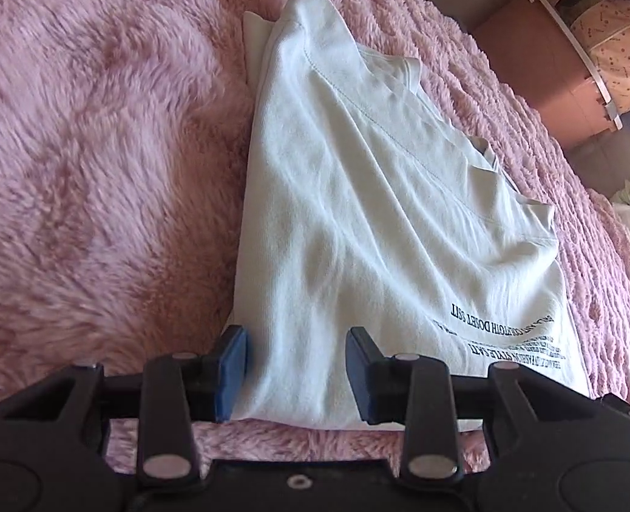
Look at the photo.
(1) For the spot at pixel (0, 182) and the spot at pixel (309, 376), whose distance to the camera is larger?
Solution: spot at pixel (309, 376)
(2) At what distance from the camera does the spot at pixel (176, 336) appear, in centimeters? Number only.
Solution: 16.2
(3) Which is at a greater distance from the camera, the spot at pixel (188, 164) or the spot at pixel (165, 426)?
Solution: spot at pixel (188, 164)
